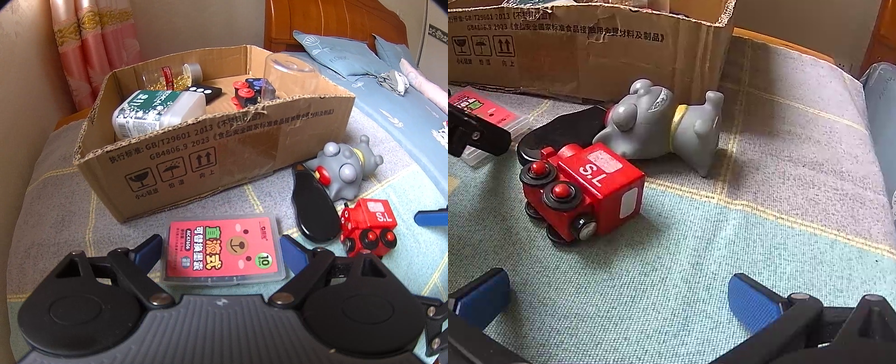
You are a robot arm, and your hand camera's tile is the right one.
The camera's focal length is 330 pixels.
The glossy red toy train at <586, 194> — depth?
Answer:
Approx. 15.2 cm.
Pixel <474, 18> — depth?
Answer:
Approx. 21.1 cm.
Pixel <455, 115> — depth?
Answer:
Approx. 12.7 cm.
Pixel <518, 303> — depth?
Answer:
Approx. 13.3 cm.
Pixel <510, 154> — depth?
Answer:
Approx. 20.3 cm.
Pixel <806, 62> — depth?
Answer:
Approx. 39.6 cm.
